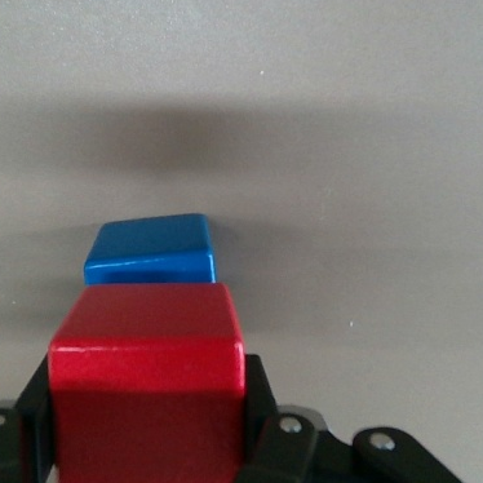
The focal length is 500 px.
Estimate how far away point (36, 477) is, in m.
0.123
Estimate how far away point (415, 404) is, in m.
0.267
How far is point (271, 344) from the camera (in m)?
0.254
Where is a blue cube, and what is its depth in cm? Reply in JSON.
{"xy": [151, 251], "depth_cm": 19.3}
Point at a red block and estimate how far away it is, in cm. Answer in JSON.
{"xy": [146, 382], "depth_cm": 12.8}
